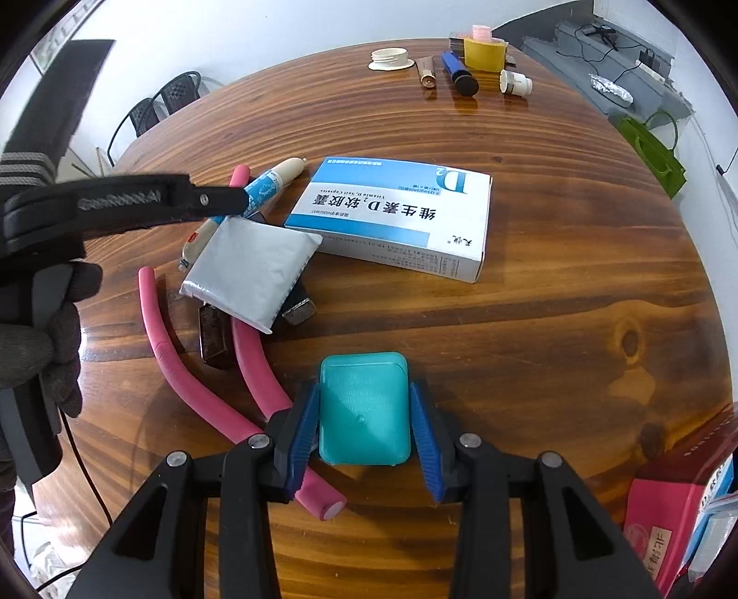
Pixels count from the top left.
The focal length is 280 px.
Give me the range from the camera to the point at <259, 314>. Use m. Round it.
0.12 metres.

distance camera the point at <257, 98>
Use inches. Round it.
12 inches.

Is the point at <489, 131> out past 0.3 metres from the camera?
No.

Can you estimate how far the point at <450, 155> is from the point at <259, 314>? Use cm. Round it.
18 centimetres.

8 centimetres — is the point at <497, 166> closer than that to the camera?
No.

